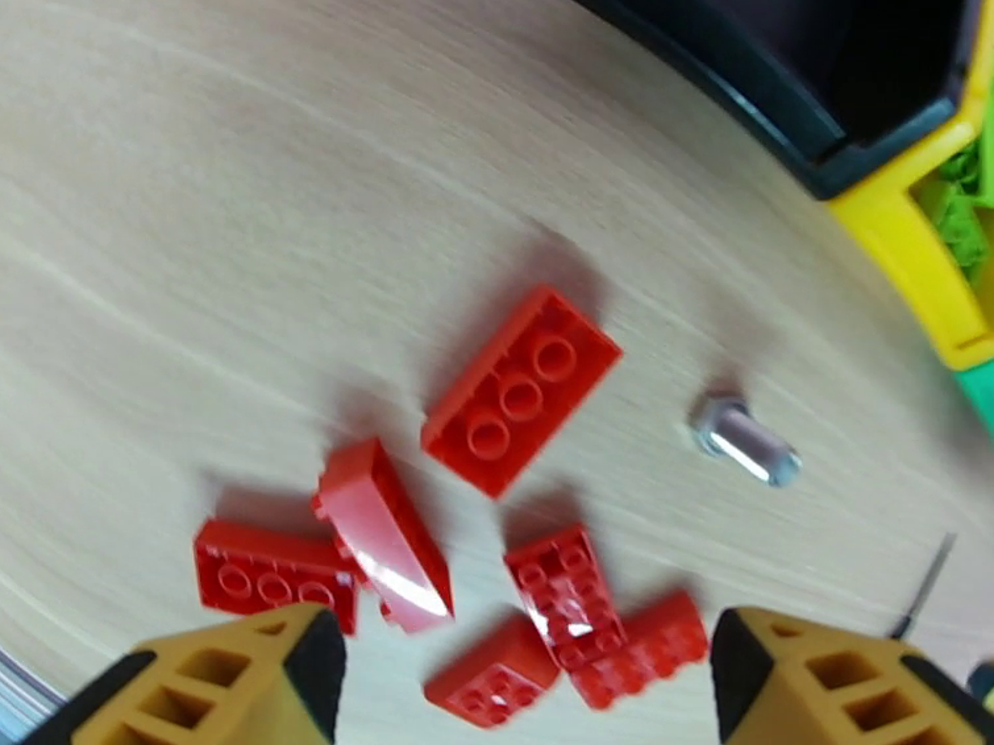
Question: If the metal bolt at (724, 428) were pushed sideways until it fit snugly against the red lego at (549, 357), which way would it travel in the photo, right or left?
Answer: left

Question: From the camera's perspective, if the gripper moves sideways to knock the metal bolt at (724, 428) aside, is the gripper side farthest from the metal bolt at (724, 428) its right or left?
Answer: left

